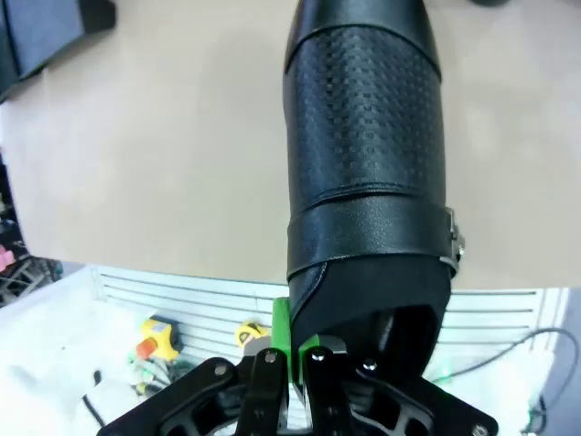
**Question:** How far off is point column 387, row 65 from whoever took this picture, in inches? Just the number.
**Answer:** 4.4

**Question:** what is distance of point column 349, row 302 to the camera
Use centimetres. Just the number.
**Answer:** 10.6

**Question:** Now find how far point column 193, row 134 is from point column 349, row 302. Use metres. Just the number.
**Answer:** 0.326

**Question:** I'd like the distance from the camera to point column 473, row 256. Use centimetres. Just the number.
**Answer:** 29.6

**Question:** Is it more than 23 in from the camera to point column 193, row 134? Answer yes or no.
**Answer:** No

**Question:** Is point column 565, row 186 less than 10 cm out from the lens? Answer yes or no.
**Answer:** No

